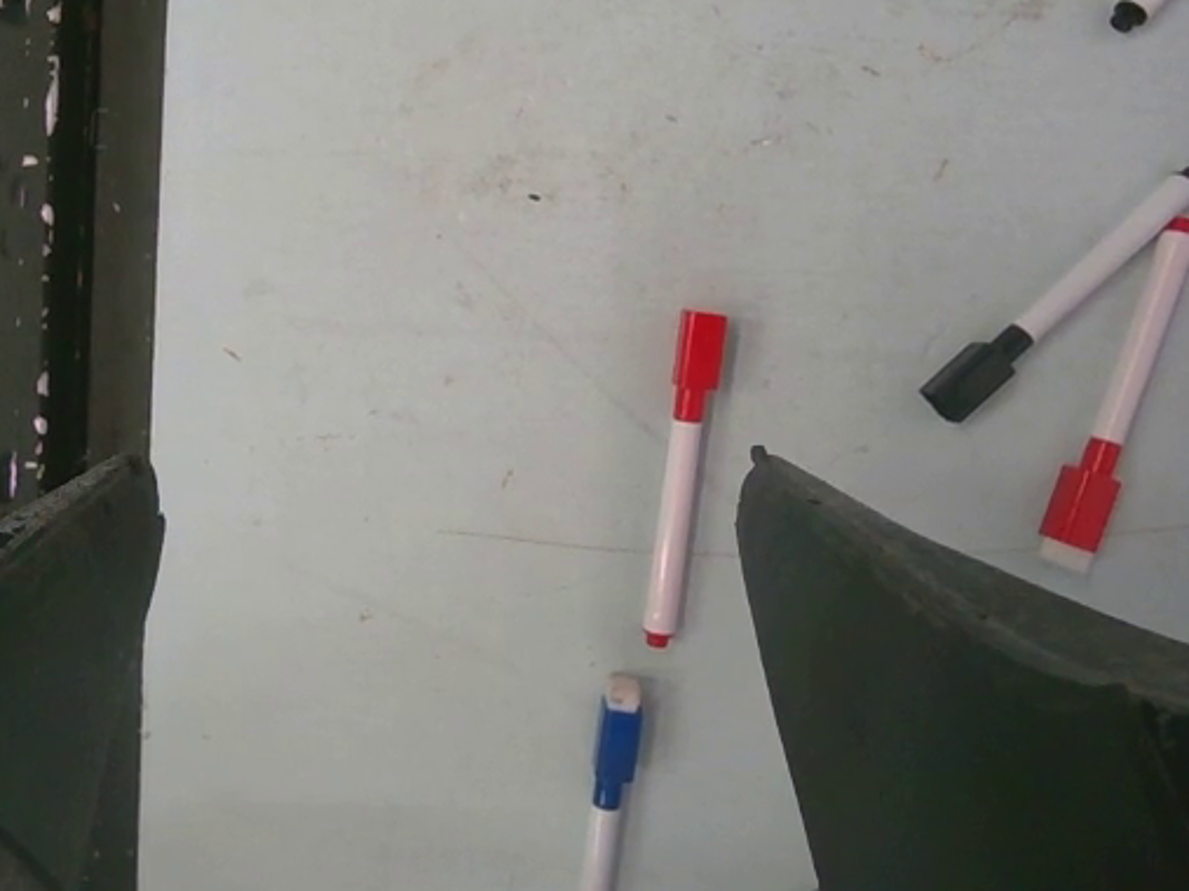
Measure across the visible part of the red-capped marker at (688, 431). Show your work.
Actual size ≈ 10.3 cm
Edge pixels: (656, 645), (706, 314)
Apparent size = √((706 - 656)² + (645 - 314)²) = 335 px
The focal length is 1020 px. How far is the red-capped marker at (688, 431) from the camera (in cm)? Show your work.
Depth = focal length × actual size / apparent size = 1020 × 10.3 / 335 = 31.4 cm
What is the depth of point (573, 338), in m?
0.32
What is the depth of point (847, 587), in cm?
10.7
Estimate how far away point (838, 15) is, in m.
0.31
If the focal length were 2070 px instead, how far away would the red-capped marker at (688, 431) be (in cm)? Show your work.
Depth = focal length × actual size / apparent size = 2070 × 10.3 / 335 = 63.6 cm
